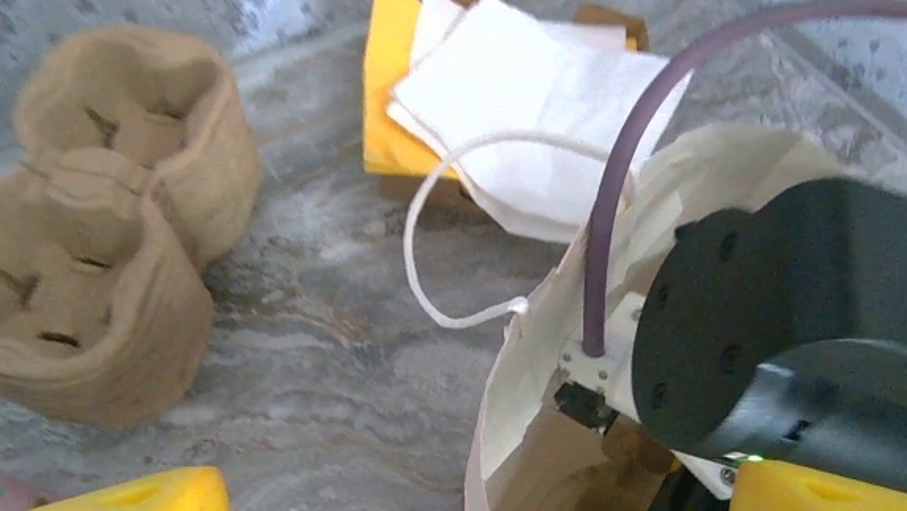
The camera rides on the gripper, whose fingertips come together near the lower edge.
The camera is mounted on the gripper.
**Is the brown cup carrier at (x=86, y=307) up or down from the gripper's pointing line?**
down

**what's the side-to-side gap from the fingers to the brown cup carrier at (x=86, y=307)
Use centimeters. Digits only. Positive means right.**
-20.7

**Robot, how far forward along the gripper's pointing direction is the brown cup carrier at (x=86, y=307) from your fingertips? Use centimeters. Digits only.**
21.5

